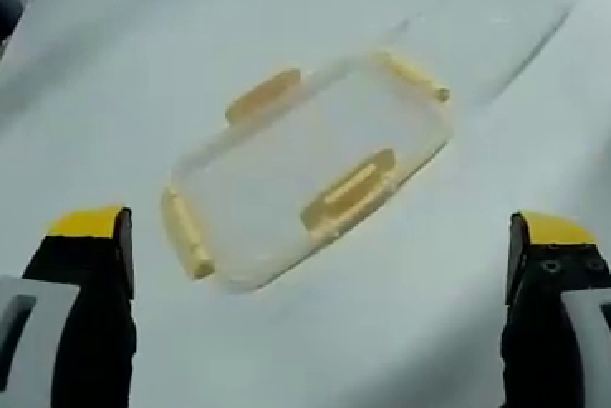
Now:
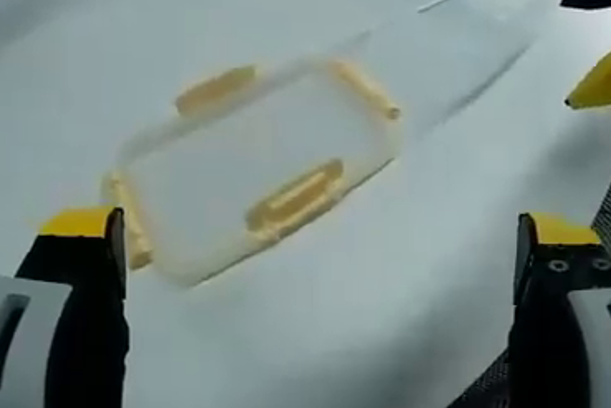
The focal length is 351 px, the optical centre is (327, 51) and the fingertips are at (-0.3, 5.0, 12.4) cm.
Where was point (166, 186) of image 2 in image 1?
[222, 195]
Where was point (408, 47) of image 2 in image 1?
[449, 27]
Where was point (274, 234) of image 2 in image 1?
[332, 230]
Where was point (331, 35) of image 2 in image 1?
[370, 28]
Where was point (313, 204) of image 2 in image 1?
[370, 196]
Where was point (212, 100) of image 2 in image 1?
[260, 107]
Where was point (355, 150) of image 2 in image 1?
[406, 137]
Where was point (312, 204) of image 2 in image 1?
[368, 196]
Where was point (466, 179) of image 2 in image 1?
[523, 153]
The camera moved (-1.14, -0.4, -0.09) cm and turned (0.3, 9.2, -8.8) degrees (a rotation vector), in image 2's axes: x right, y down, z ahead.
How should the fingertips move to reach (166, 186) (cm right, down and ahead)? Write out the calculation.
In image 1: (222, 195)
Lens distortion: too large to triangulate
Estimated depth: about 19.7 cm
Right of the camera: about -10.4 cm
Down from the camera: about 8.7 cm
Offset = (right, down, depth) - fingertips = (-10.4, 8.7, 19.7) - (-0.3, 5.0, 12.4) = (-10.1, 3.7, 7.3) cm
Between the fingers? no
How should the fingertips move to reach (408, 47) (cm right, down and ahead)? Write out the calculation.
In image 1: (449, 27)
Lens distortion: too large to triangulate
Estimated depth: about 31.3 cm
Right of the camera = (x - centre x) * depth / focal length = (408 - 327) * 31.3 / 351 = 7.2 cm
Down from the camera = (y - centre y) * depth / focal length = (47 - 51) * 31.3 / 351 = -0.4 cm
Offset = (right, down, depth) - fingertips = (7.2, -0.4, 31.3) - (-0.3, 5.0, 12.4) = (7.5, -5.4, 18.9) cm
Between the fingers? no
